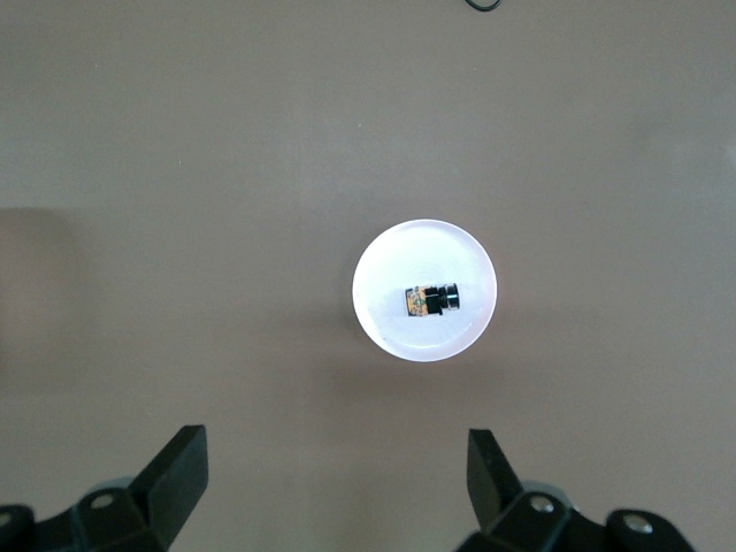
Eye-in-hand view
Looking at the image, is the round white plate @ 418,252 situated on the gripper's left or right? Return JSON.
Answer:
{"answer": "right"}
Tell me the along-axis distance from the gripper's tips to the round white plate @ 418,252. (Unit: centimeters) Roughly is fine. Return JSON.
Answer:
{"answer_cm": 42}
